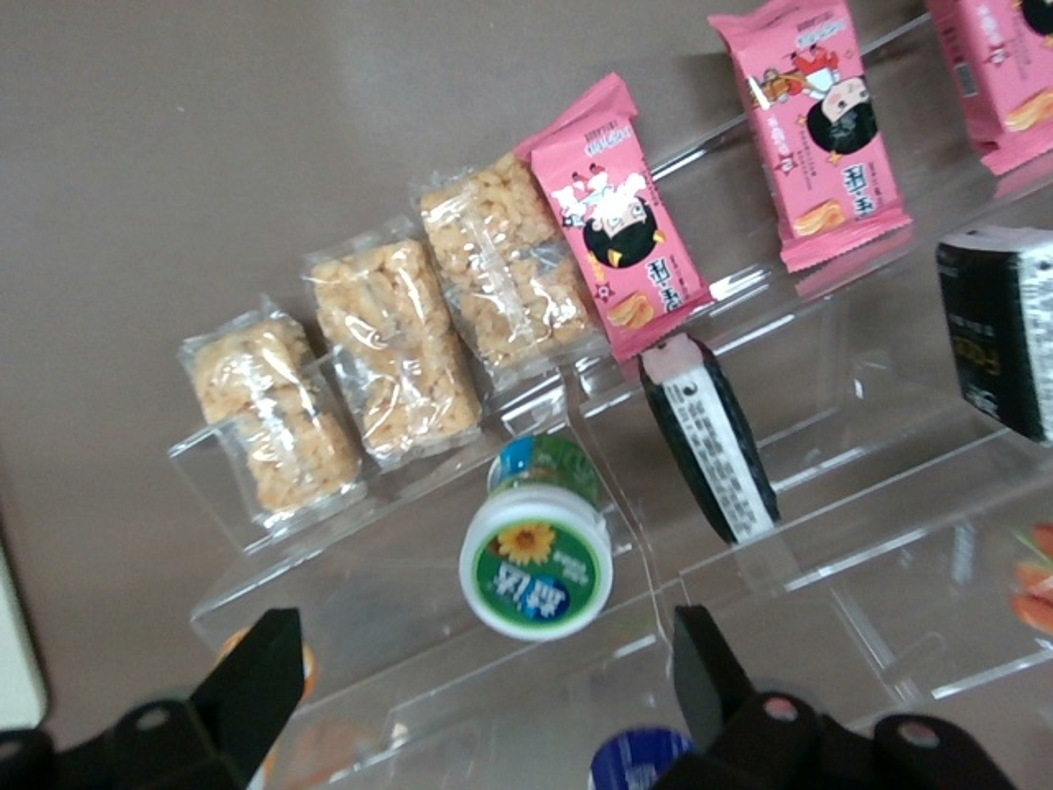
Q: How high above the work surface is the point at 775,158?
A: 6.4cm.
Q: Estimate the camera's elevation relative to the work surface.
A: 37.1cm.
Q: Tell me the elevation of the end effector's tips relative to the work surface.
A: 23.4cm.
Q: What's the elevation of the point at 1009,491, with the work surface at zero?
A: 14.3cm.
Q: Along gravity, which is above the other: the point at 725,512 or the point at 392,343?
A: The point at 725,512.
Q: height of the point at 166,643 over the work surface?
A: 0.0cm.
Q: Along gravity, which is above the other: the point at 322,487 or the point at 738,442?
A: The point at 738,442.
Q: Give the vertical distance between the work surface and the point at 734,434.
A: 14.0cm.
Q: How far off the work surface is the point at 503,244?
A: 4.9cm.
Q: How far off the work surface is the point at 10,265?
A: 0.0cm.
